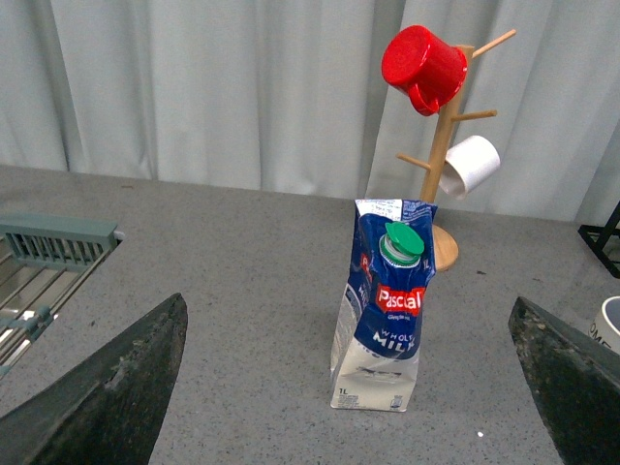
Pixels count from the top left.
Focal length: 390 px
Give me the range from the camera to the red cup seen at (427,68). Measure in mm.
404 mm
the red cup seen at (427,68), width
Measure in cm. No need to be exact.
9 cm
